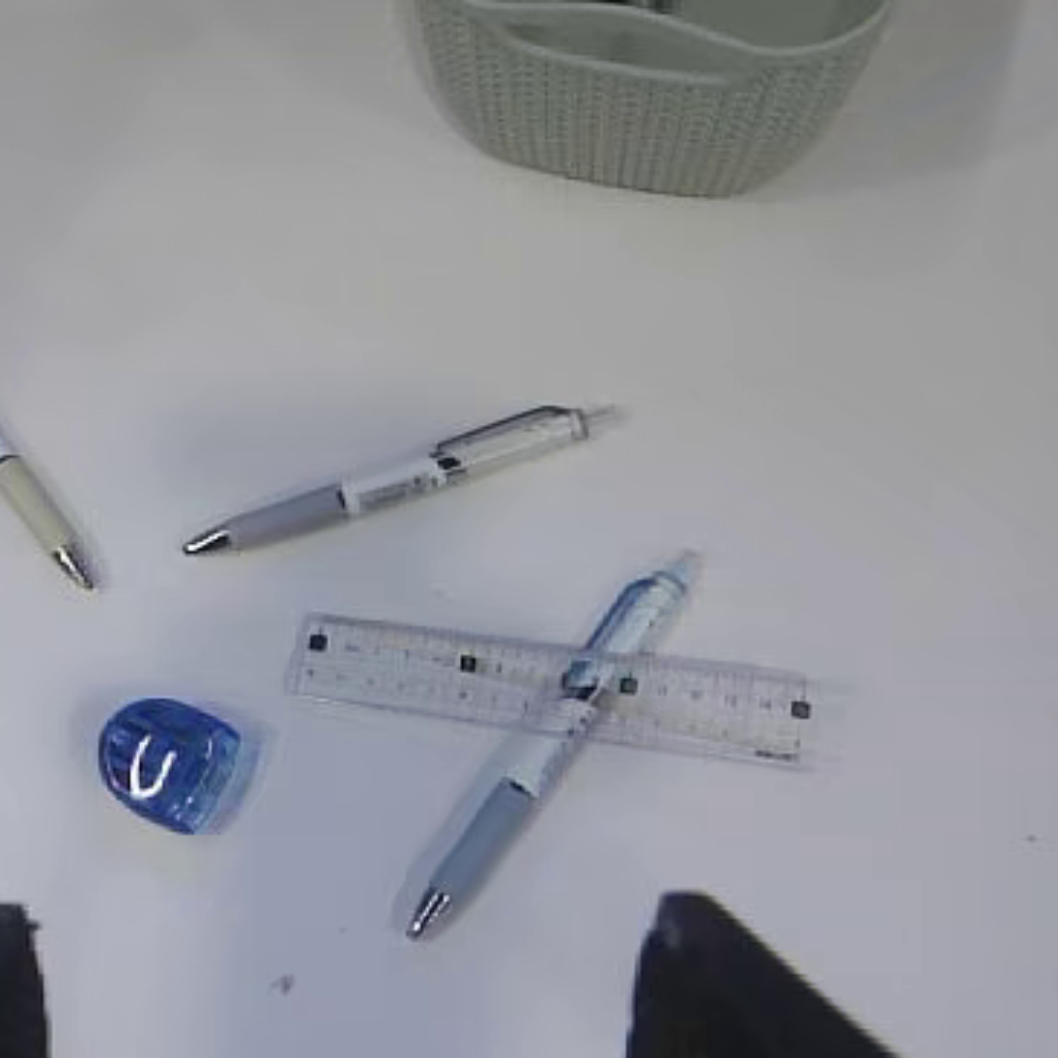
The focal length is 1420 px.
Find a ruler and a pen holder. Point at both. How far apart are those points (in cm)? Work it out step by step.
Ruler: at (668, 702), depth ~ 43.3 cm
Pen holder: at (694, 100), depth ~ 42.7 cm
Difference in the image plane ~ 18.1 cm
Depth difference = 43.3 - 42.7 = 0.6 cm
Total distance = sqrt(difference in the image plane**2 + depth difference**2) = sqrt(18.1**2 + 0.6**2) = 18.1 cm
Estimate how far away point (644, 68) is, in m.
0.42
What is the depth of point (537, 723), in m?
0.44
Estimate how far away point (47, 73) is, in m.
0.54
